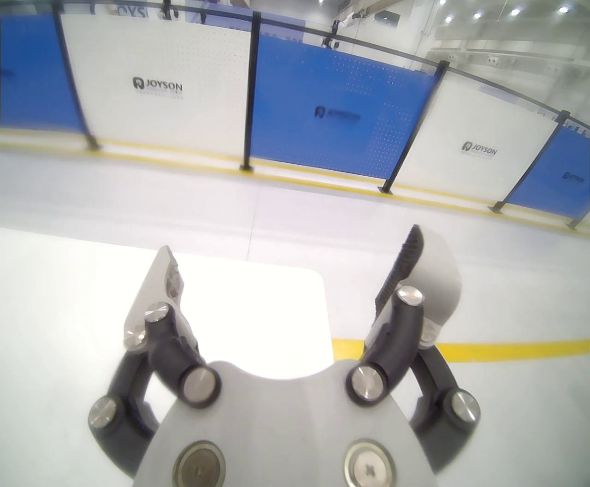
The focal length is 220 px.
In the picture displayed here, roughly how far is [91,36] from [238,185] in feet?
5.076

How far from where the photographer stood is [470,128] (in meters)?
1.900

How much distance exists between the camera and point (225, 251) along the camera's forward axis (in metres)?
1.321

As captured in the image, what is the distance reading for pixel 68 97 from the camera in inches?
67.99

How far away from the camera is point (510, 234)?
2.046 meters

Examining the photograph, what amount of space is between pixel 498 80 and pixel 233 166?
7.825 ft

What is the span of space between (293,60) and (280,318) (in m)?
1.893

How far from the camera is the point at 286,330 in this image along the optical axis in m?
0.384

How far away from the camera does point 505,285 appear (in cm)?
151.6

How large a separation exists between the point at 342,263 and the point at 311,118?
1.261 meters

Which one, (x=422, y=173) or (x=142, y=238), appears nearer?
(x=142, y=238)

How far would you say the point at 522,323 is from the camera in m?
1.296

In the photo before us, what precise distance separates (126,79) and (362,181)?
7.272 ft

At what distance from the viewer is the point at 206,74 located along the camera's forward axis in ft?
5.440

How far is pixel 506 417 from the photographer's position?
2.985 feet

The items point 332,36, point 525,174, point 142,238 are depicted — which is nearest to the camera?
point 142,238

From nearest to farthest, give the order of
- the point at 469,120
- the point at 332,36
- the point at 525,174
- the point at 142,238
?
the point at 142,238 < the point at 332,36 < the point at 469,120 < the point at 525,174

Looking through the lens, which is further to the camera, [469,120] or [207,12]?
[469,120]

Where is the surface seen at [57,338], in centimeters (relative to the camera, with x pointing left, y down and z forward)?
(35.6, 15.6, 31.4)

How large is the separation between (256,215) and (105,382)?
1367mm

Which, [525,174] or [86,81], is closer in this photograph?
[86,81]

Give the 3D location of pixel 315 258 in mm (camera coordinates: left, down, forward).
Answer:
(-158, 144, 1392)

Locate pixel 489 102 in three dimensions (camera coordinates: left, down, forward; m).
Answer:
(-1.706, -1.142, 1.751)
